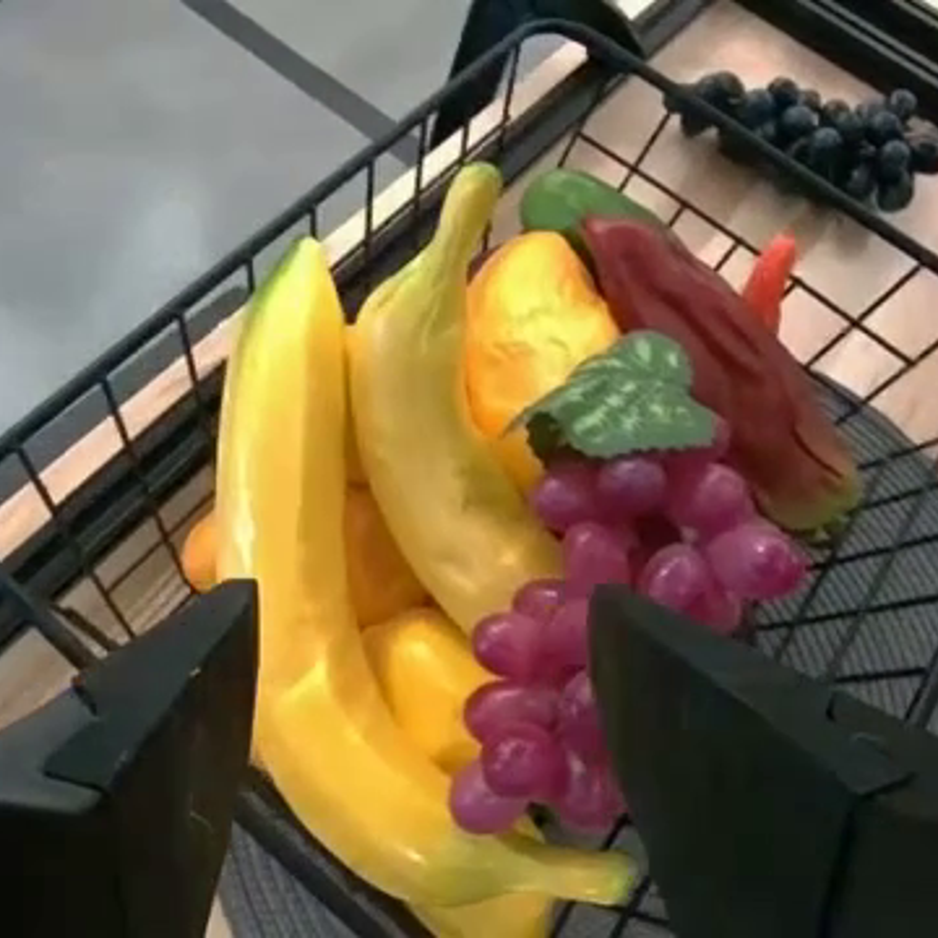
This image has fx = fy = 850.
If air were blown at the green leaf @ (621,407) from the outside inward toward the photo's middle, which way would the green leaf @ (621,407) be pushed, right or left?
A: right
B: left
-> B: left
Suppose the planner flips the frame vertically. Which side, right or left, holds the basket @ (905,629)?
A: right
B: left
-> A: right
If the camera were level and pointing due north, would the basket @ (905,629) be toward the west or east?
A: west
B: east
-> B: east
